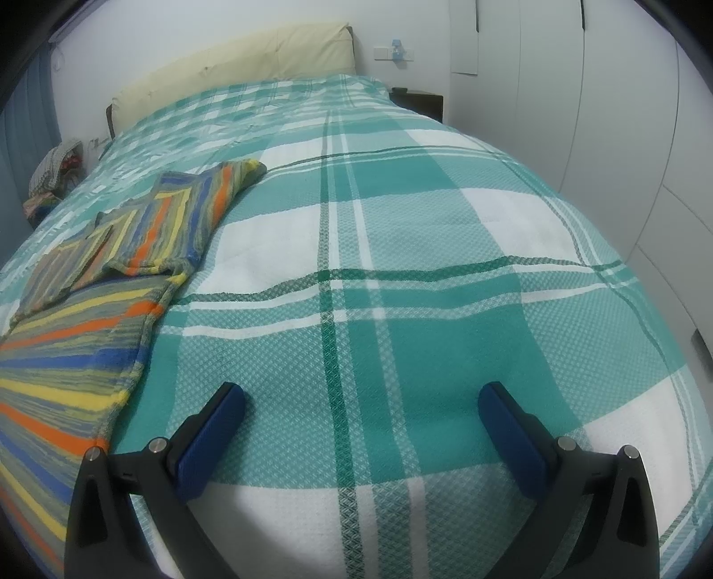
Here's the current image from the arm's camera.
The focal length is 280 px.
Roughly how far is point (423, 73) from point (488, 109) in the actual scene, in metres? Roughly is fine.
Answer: Roughly 0.62 m.
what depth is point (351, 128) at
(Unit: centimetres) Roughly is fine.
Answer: Approximately 32 cm.
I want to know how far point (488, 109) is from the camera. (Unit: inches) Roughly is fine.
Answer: The depth is 42 in.
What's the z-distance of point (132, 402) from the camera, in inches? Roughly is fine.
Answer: 4 in.
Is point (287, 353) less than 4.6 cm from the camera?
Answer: No
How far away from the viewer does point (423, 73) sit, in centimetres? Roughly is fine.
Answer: That's 131 cm.
